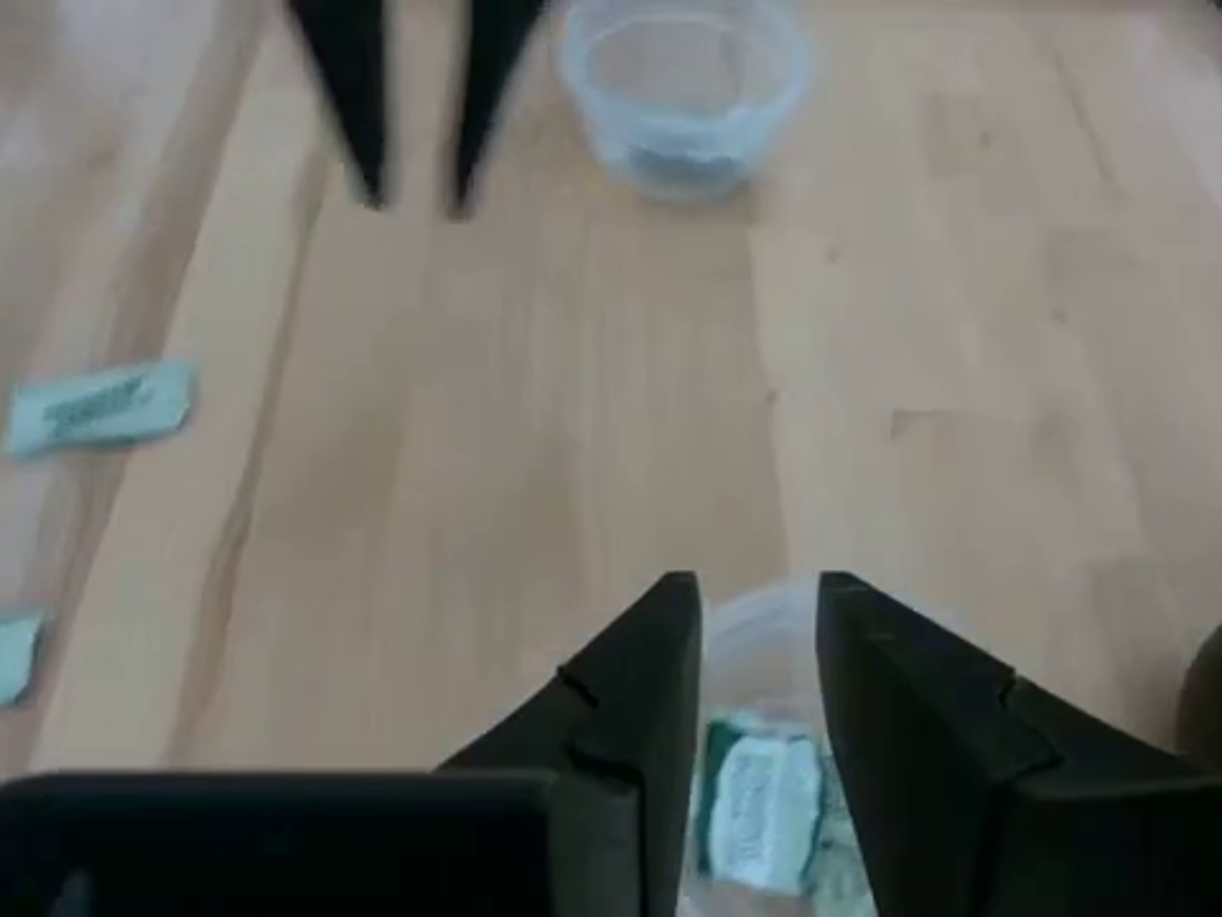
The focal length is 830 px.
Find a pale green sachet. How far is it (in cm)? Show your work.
Position in the image: (118, 406)
Opposite edges: (7, 421), (191, 395)
Size in pixels = sqrt((191 - 7)**2 + (421 - 395)**2) = 186 px
Physical size ~ 6.3 cm
Distance from the camera = focal length * physical size / size in pixels = 830 * 6.3 / 186 = 28.1 cm
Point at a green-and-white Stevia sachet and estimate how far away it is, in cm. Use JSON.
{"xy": [762, 762], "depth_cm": 23.8}
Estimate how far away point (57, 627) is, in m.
0.262
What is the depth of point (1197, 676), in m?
0.250
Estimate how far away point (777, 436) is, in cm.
31.7
